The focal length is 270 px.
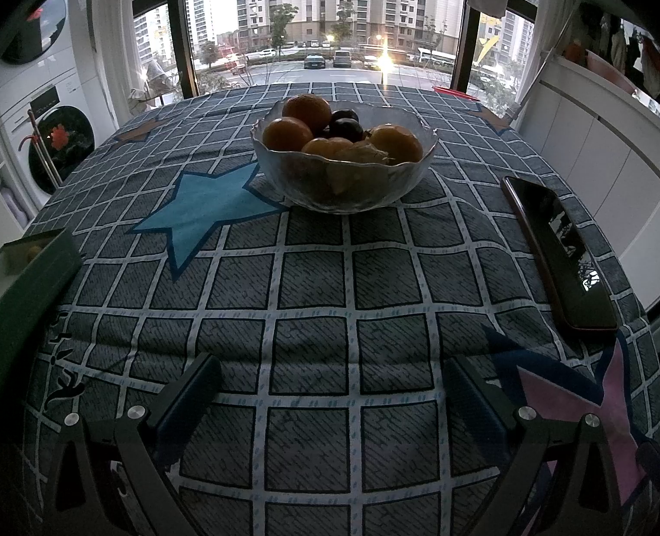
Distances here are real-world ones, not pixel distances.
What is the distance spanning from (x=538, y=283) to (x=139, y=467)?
0.21 m

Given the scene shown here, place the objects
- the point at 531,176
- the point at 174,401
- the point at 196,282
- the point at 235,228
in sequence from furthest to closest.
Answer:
the point at 531,176, the point at 235,228, the point at 196,282, the point at 174,401

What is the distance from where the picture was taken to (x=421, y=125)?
0.17 meters

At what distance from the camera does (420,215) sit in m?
0.17

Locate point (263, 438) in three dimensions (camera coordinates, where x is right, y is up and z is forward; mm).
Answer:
(-27, -69, 90)

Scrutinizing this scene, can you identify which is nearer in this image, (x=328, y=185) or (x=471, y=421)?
(x=471, y=421)

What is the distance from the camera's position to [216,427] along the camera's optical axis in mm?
92

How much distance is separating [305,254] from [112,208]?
0.688 ft

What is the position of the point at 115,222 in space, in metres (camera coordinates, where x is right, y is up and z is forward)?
(-0.189, 0.043, 0.178)

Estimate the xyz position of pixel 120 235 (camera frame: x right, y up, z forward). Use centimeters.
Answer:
(-17.0, 2.9, 16.7)

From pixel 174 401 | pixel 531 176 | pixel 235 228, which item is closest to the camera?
pixel 174 401

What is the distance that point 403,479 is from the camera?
79 millimetres

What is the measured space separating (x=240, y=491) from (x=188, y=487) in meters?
0.03

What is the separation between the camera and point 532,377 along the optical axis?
0.326 feet

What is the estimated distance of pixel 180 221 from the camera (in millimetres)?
172

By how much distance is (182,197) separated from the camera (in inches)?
7.53

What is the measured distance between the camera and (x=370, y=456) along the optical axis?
0.09 m

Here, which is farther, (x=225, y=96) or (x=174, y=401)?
(x=225, y=96)

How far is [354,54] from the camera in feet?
5.06

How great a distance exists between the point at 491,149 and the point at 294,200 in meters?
0.26

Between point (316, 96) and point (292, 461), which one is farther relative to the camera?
point (316, 96)

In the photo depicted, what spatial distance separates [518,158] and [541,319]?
0.25 m

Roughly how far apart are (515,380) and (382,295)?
0.277ft
